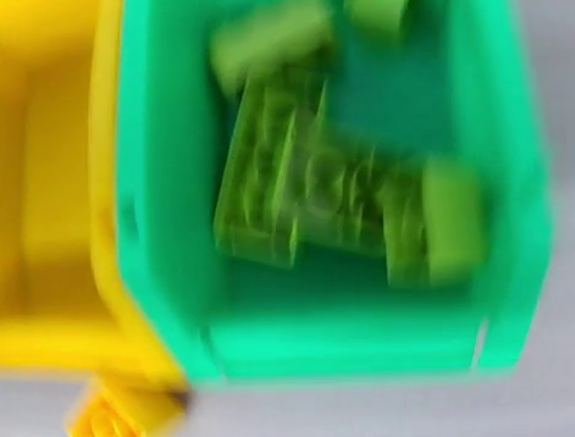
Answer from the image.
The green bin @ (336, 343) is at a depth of 16.0 cm.
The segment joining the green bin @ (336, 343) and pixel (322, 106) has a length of 8.6 cm.
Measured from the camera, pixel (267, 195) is 18.3 cm away.
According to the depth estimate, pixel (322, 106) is 18.9 cm from the camera.
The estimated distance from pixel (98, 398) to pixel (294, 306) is 8.9 cm.
